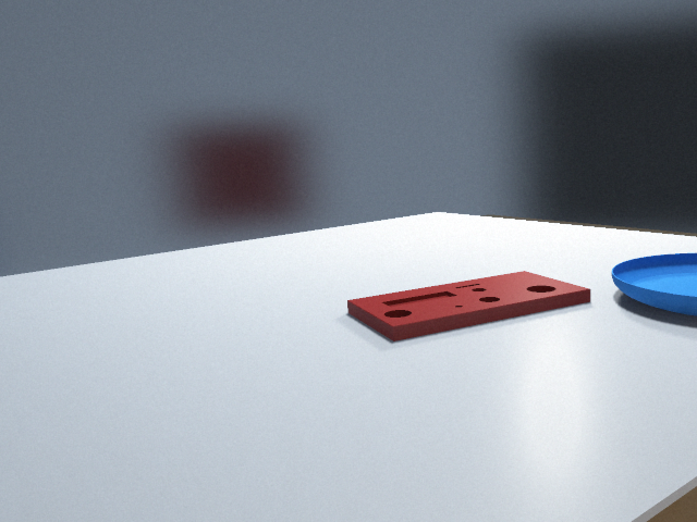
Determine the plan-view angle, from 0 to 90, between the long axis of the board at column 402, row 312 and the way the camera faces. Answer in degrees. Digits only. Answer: 70
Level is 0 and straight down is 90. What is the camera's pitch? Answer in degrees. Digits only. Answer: 11
